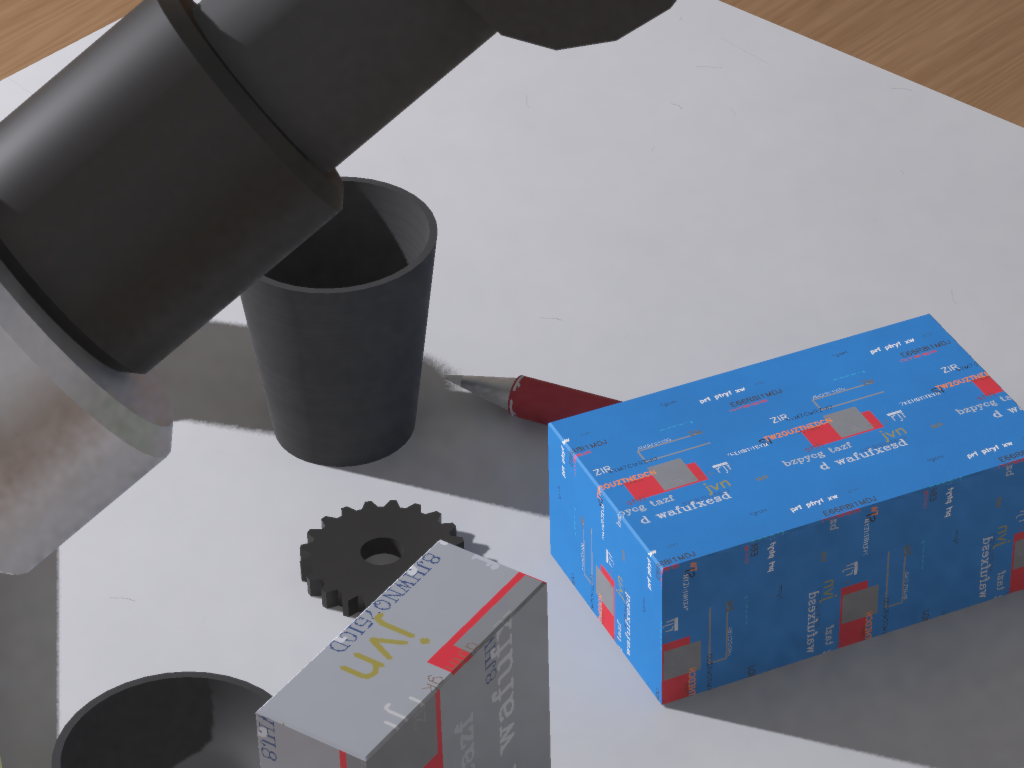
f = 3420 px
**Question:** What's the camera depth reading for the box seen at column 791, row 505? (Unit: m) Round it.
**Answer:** roughly 1.2 m

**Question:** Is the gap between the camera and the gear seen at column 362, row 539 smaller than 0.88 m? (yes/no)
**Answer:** no

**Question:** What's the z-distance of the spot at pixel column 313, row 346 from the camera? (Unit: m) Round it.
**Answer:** roughly 1.3 m

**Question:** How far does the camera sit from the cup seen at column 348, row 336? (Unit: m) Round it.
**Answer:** roughly 1.3 m

